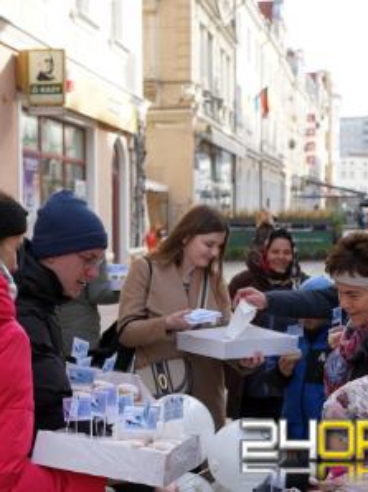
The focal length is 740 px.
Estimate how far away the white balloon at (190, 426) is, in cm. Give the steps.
Edge pixels: (158, 400), (208, 451)
Actual size ≈ 29.2 cm
Apparent size = √((208 − 158)² + (451 − 400)²) = 71 px
Distance from the camera = focal length × actual size ÷ apparent size = 740 × 29.2 ÷ 71 = 304.3 cm
